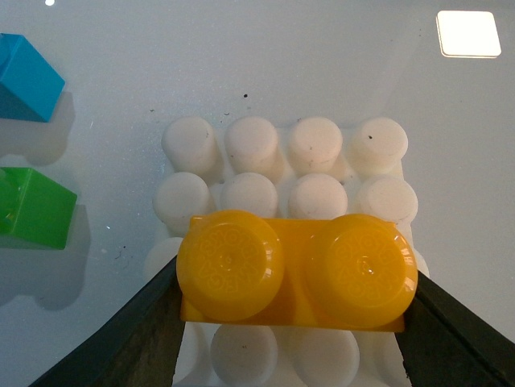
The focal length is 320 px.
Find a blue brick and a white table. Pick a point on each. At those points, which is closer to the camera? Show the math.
Blue brick: pixel (28, 76), depth ≈ 17.6 cm
White table: pixel (265, 56), depth ≈ 20.9 cm
Comparison: 17.6 < 20.9
Closer: blue brick
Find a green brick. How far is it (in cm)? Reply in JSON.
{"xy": [32, 208], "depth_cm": 14.1}
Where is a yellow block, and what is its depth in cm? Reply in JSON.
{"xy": [294, 270], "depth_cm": 8.4}
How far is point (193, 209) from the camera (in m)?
0.14
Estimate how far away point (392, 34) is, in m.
0.21
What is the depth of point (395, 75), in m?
0.20
